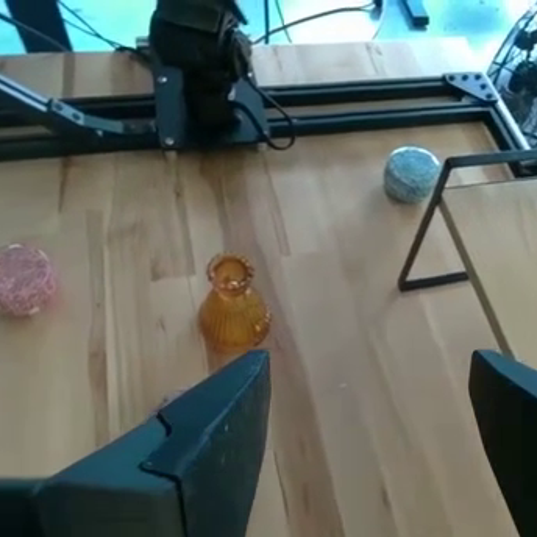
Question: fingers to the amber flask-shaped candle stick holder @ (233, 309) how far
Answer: approximately 357 millimeters

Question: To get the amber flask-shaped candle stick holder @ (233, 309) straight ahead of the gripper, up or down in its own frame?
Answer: down

